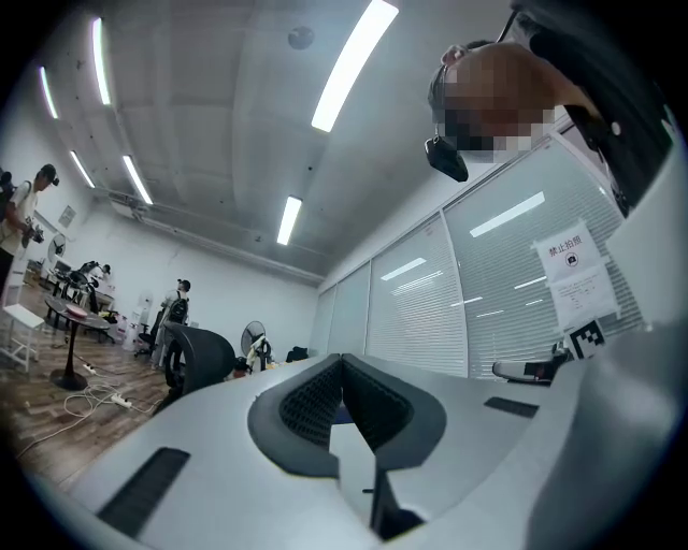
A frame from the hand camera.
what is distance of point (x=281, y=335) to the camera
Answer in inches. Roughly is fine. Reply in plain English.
The camera is separated from point (x=281, y=335) by 137 in.
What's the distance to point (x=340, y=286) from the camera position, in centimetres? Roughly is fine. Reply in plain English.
Measured from the camera, point (x=340, y=286) is 294 cm away.
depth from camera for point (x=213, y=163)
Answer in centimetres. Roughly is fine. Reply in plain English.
Seen from the camera, point (x=213, y=163) lies at a depth of 212 cm.
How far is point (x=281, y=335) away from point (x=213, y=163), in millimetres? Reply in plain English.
The distance separating point (x=281, y=335) and point (x=213, y=163) is roughly 3819 mm.
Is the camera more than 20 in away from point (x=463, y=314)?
yes
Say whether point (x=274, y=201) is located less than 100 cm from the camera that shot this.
no
